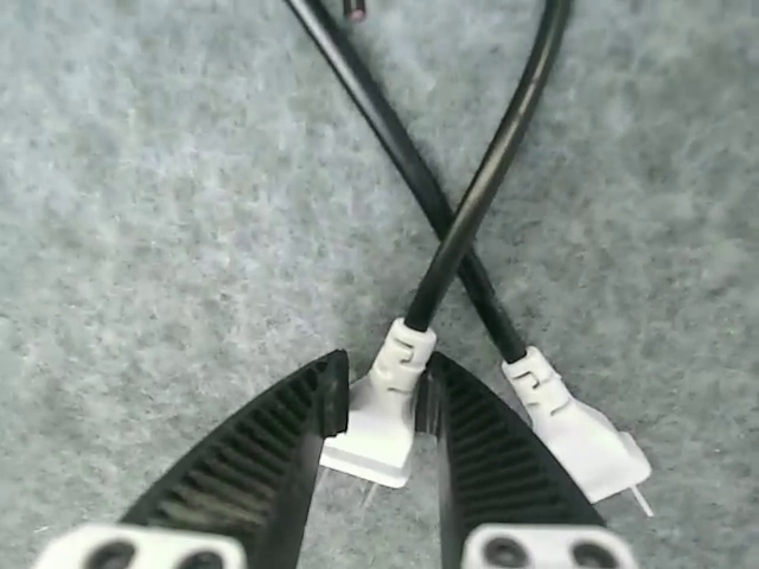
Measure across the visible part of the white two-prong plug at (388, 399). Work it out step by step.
Real span ≈ 3.8 cm
Opposite edges: (361, 476), (413, 330)
Span in the image = √((413 - 361)² + (476 - 330)²) = 155 px
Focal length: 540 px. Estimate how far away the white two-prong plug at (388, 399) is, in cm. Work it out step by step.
Depth = focal length × real span / span in the image = 540 × 3.8 / 155 = 13.2 cm
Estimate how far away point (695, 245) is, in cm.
11.9
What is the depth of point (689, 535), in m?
0.149
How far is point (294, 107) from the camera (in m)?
0.114
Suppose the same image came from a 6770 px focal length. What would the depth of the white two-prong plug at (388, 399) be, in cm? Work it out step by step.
Depth = focal length × real span / span in the image = 6770 × 3.8 / 155 = 166.0 cm
